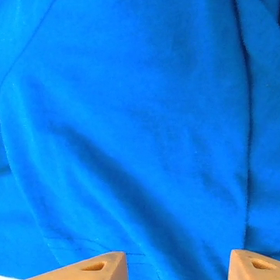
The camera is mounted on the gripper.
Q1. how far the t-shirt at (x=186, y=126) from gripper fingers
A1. 2.7 inches

